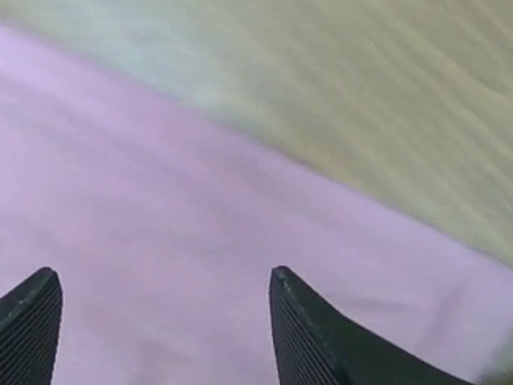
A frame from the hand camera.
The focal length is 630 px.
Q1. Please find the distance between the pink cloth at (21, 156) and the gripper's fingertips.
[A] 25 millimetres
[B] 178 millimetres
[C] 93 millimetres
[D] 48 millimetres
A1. B

